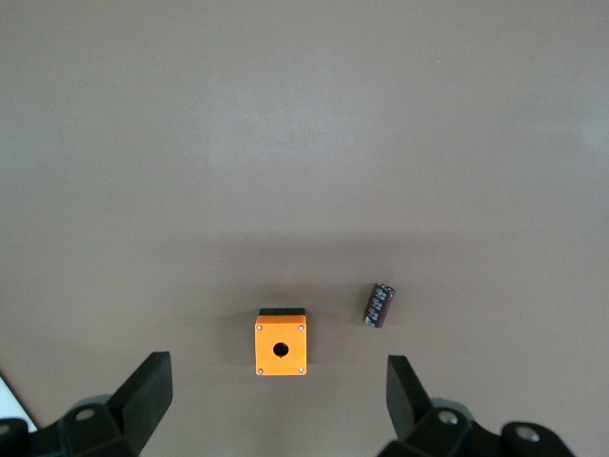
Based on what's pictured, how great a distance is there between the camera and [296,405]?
1.954 feet

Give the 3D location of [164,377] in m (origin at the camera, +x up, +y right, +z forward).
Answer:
(-0.059, -0.057, 0.146)

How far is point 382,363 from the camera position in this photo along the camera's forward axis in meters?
0.587

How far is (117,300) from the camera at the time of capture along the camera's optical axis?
0.565 meters

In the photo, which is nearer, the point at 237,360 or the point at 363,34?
the point at 363,34

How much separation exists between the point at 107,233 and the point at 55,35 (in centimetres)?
28.3

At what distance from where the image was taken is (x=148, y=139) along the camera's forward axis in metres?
0.530

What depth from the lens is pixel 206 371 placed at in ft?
1.917

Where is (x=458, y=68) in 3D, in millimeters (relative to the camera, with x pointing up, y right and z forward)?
(231, 216, 522)

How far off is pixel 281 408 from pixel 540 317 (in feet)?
1.441

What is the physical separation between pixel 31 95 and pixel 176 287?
1.118ft

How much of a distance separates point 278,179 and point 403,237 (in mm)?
208

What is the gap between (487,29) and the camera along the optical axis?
0.515 metres

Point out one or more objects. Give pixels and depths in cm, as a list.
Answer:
- orange cube (281,344): 53.8 cm

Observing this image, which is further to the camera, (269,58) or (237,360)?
(237,360)

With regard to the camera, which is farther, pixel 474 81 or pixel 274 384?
pixel 274 384

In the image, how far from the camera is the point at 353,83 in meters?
0.523

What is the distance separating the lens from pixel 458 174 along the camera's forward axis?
0.544m
